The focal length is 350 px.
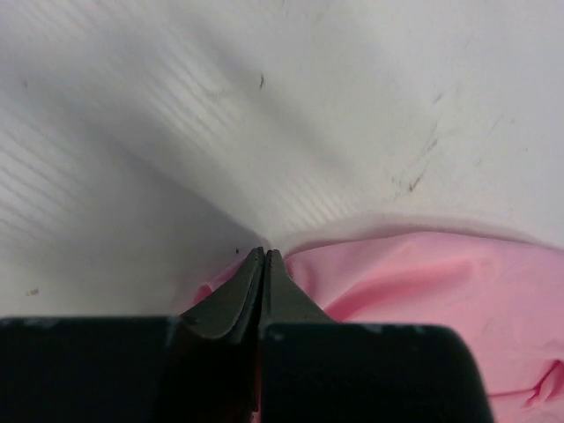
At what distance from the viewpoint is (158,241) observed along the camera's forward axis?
0.132 metres

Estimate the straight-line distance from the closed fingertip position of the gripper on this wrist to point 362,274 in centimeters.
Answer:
5.5

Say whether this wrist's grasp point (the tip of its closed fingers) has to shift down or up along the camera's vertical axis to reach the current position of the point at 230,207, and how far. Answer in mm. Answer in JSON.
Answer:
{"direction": "up", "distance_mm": 20}

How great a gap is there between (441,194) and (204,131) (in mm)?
133

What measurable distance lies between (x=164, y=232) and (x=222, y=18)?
0.078m

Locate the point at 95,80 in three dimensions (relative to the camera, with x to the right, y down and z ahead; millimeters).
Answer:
(-57, -42, 106)

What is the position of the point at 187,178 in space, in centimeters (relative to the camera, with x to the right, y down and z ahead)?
(-3.4, -1.4, 12.8)

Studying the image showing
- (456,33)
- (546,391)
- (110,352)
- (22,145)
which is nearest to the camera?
(110,352)

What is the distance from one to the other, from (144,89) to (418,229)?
151mm

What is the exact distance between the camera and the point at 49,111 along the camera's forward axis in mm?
104

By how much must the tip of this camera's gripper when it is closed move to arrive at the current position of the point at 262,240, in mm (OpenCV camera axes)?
(-3, -6, 2)

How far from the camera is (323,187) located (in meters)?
0.154

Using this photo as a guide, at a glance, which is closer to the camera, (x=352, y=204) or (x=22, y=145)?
(x=22, y=145)

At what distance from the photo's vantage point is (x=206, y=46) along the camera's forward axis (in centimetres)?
11.5

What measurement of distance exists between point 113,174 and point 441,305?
0.631ft

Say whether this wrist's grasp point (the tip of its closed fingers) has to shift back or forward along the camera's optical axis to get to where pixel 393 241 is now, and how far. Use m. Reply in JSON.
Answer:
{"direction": "forward", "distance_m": 0.030}

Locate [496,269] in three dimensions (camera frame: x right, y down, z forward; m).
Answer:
(0.140, 0.035, 0.222)

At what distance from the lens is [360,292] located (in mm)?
182

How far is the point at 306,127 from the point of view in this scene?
0.140 metres

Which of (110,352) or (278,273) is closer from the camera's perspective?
(110,352)

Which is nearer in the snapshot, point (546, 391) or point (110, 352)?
point (110, 352)

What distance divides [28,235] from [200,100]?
73mm

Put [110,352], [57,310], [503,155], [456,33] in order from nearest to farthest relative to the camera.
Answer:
1. [110,352]
2. [57,310]
3. [456,33]
4. [503,155]

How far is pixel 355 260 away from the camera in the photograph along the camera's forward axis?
0.173m

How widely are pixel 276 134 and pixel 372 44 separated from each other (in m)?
0.054

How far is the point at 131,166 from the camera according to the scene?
11.9cm

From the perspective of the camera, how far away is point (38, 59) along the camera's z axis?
0.098 m
